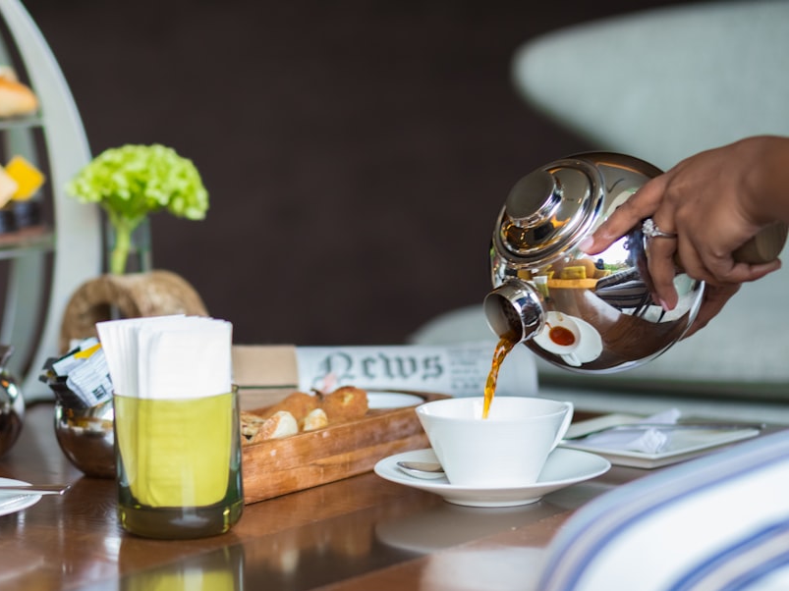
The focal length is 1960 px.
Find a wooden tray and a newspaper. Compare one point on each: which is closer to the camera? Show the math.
Wooden tray: pixel (329, 452), depth ≈ 137.2 cm
Newspaper: pixel (417, 368), depth ≈ 163.1 cm
Depths: 137.2 < 163.1
Closer: wooden tray
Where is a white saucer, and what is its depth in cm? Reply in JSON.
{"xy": [499, 497], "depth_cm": 127.6}
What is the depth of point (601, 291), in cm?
131.6
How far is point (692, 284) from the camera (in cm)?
134.1
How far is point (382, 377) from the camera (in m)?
1.628
